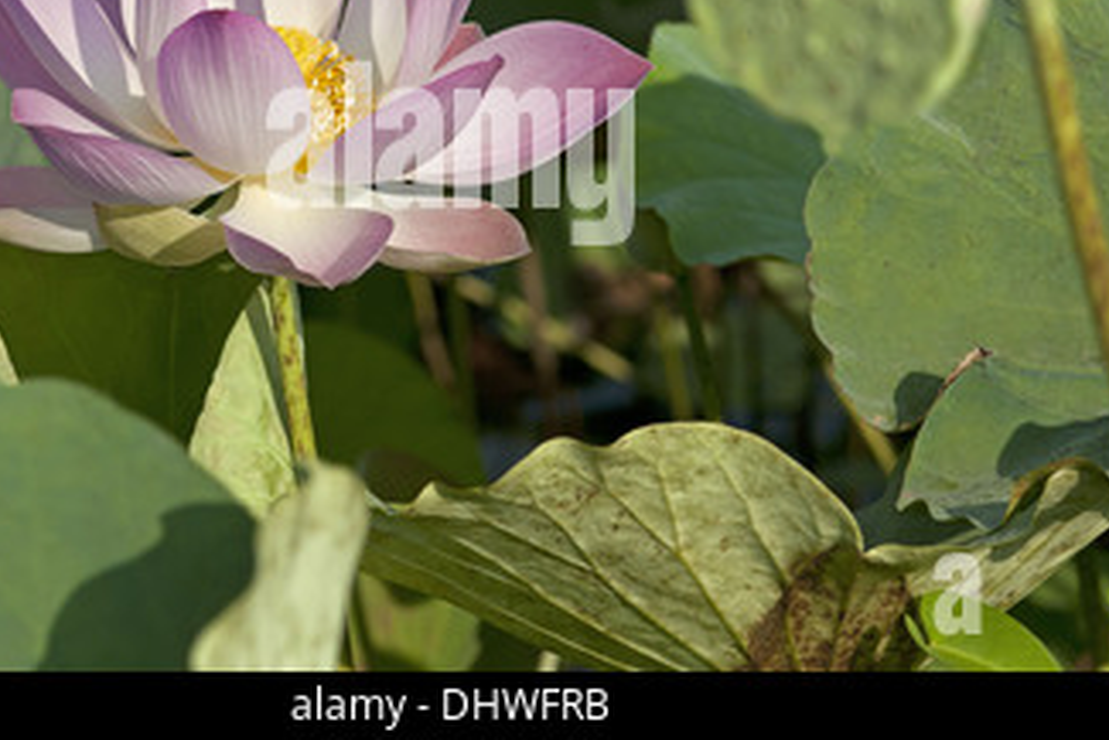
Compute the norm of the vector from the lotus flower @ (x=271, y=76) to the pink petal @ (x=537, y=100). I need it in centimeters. I get 9.8 centimeters.
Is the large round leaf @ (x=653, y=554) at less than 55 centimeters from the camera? no
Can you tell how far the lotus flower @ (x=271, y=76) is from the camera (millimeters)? That's 920 millimeters.
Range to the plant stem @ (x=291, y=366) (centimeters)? Maybe 98.1 centimeters.
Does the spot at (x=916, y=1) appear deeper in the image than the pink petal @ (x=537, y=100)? no
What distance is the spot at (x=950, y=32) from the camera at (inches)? 26.4 inches.
